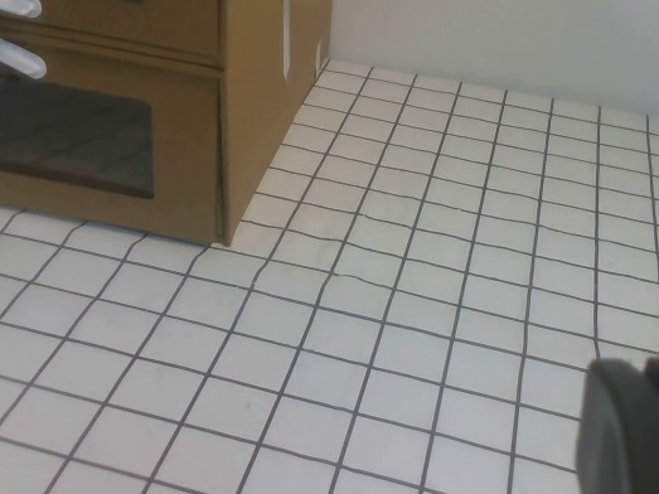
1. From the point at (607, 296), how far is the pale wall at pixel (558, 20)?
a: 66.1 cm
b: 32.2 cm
b
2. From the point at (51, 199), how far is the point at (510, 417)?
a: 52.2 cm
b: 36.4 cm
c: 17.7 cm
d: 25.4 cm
b
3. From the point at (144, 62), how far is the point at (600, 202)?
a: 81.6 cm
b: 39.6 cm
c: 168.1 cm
b
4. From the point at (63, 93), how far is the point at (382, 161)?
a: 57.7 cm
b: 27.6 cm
b
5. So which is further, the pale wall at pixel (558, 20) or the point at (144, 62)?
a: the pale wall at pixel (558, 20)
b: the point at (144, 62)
a
